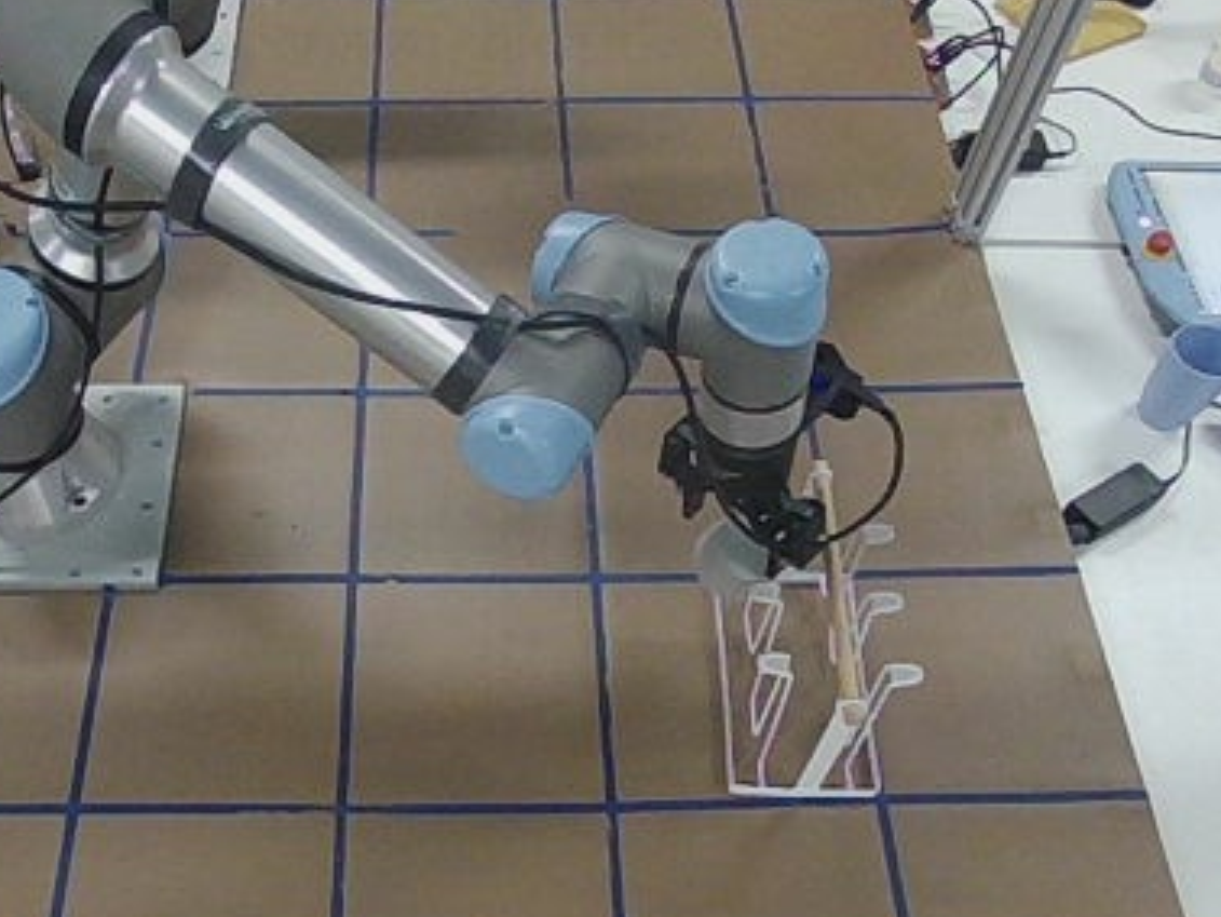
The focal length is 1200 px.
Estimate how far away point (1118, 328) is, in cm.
144.1
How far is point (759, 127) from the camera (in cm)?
150.4
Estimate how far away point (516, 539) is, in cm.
120.5
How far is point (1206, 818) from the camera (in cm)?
113.1
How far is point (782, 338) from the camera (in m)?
0.762
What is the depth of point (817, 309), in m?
0.758
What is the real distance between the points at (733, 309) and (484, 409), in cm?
17.2
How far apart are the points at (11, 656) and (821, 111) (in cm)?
117.8
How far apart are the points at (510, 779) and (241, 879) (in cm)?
25.1
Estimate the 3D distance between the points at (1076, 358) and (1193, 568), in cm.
29.7
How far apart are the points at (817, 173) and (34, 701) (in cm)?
109.6
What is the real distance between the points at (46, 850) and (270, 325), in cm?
63.4
